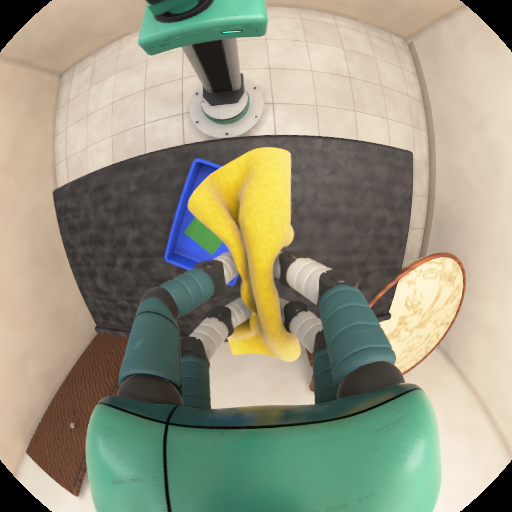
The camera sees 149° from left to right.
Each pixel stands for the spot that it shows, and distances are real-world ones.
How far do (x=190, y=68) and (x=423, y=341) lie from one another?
2.389 metres

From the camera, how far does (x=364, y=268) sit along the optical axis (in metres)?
0.621

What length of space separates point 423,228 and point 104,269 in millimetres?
2281

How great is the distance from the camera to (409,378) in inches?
37.28

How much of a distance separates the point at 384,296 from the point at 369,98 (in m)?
1.407

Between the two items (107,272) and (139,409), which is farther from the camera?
(107,272)

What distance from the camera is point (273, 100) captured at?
1.006 metres

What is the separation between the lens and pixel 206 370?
0.085 m

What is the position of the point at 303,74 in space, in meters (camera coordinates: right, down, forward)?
(0.326, -1.245, 0.919)

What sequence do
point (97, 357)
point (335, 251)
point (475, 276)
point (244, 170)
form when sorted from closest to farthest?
point (244, 170), point (335, 251), point (475, 276), point (97, 357)

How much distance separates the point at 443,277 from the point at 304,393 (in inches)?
43.09

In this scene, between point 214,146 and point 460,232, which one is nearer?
point 214,146

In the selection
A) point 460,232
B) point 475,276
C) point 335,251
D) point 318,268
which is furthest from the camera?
point 460,232

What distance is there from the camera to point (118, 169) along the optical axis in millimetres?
471

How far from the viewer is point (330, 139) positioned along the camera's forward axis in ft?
1.529

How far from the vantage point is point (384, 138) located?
1081 mm

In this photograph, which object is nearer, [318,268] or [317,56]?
[318,268]

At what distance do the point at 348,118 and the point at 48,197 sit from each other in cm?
255.0

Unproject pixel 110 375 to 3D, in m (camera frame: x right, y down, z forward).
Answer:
(-1.161, 0.954, 1.065)

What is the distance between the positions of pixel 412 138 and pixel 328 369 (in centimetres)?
189.6

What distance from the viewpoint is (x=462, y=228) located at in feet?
2.935

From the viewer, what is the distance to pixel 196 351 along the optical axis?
3.59 inches

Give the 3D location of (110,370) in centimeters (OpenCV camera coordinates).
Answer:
(-119.1, 93.7, 111.0)
